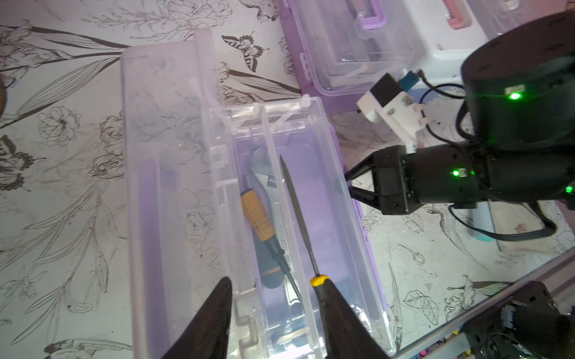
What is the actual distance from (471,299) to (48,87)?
77.8 cm

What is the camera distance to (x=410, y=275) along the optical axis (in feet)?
1.131

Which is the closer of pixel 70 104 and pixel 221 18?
pixel 70 104

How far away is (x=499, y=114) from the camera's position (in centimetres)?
14.8

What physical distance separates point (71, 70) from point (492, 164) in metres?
0.562

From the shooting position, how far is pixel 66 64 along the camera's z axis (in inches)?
12.88

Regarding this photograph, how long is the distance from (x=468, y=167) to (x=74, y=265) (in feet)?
1.518

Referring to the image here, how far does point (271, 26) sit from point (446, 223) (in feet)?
1.686

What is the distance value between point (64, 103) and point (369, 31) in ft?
1.571

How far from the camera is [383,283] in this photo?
0.332 metres

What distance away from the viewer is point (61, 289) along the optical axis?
0.832ft

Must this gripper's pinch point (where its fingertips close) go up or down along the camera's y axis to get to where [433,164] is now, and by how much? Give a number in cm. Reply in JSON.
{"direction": "up", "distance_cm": 6.2}

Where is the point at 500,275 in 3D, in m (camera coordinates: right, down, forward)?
(0.419, 0.174, 0.378)

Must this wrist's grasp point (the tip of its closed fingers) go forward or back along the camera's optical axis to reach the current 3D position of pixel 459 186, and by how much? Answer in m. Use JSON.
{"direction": "forward", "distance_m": 0.096}

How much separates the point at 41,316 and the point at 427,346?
53.9cm

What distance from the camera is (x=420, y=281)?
34.5cm

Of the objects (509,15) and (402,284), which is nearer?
(402,284)

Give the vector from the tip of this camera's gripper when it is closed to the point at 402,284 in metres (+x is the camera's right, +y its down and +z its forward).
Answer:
(0.208, 0.120, 0.242)

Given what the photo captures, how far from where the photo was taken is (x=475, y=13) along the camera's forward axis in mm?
367

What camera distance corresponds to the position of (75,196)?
28.3cm

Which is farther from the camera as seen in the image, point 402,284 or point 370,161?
point 402,284

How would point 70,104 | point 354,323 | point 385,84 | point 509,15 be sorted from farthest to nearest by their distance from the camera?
1. point 509,15
2. point 70,104
3. point 385,84
4. point 354,323

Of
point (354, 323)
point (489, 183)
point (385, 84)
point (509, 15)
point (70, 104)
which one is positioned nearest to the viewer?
point (354, 323)

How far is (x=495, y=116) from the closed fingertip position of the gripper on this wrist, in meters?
0.195

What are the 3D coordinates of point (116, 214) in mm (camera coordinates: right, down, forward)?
(-231, 51, 286)

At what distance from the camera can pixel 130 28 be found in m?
0.365

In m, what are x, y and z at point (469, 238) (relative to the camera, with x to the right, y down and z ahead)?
(0.367, 0.112, 0.385)
